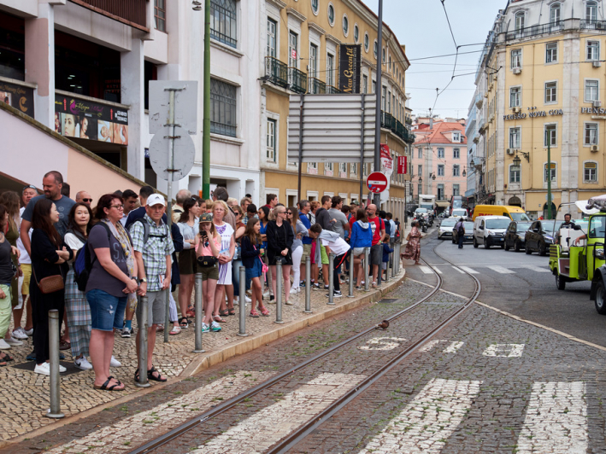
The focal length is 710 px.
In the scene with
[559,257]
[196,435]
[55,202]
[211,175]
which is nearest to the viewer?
[196,435]

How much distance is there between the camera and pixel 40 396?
21.0ft

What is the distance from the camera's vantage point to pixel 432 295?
1584 centimetres

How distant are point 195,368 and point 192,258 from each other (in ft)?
8.58

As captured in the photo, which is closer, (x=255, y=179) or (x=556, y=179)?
(x=255, y=179)

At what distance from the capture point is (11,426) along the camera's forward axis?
5.54 m

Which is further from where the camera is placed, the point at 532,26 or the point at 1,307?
the point at 532,26

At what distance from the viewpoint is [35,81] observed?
53.5 ft

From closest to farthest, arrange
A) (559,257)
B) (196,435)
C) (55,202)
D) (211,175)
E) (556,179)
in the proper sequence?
(196,435)
(55,202)
(559,257)
(211,175)
(556,179)

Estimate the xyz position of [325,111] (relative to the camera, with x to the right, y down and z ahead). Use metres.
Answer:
(0.58, -3.02, 18.60)

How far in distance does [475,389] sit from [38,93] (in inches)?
512

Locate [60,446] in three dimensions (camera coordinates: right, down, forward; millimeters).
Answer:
(-1744, 1582, 5149)

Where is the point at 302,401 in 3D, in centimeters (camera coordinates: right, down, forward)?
(-1, 158, 644)

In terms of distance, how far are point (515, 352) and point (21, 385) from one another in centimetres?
574

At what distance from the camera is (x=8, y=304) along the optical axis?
24.8 ft

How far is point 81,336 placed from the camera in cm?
756

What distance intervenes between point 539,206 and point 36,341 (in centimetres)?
5712

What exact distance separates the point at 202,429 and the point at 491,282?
14.6 m

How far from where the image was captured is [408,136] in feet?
190

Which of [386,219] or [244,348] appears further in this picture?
[386,219]

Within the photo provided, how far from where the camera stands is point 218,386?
23.3 feet

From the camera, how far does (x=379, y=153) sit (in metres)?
21.0

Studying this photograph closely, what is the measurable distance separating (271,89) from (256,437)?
2341cm
